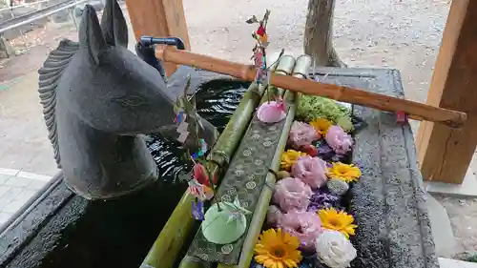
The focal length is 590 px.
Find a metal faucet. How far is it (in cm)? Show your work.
Position in the image: (150, 51)
Edges: (137, 54), (183, 44)
Size in pixels = sqrt((183 - 137)**2 + (54 - 44)**2) = 47 px
Real size ~ 12.5 cm
Distance = focal length * real size / size in pixels = 590 * 12.5 / 47 = 156.9 cm
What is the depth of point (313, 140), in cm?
155.6
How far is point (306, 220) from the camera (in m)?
1.276
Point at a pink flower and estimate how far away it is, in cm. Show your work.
Position in the image: (302, 227)
Edges: (282, 215), (317, 237)
Size in pixels = sqrt((317 - 282)**2 + (237 - 215)**2) = 41 px
Real size ~ 8.8 cm
Distance = focal length * real size / size in pixels = 590 * 8.8 / 41 = 126.6 cm
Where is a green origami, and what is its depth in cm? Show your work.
Position in the image: (224, 222)
Edges: (205, 237), (243, 208)
Size in pixels = sqrt((243 - 205)**2 + (237 - 208)**2) = 48 px
Real size ~ 9.6 cm
Distance = focal length * real size / size in pixels = 590 * 9.6 / 48 = 118.0 cm
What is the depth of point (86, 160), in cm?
128.1
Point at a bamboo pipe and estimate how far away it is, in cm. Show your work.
Position in the image: (319, 89)
Edges: (155, 51), (465, 120)
Size in pixels = sqrt((465 - 155)**2 + (120 - 51)**2) = 318 px
Real size ~ 85.8 cm
Distance = focal length * real size / size in pixels = 590 * 85.8 / 318 = 159.2 cm
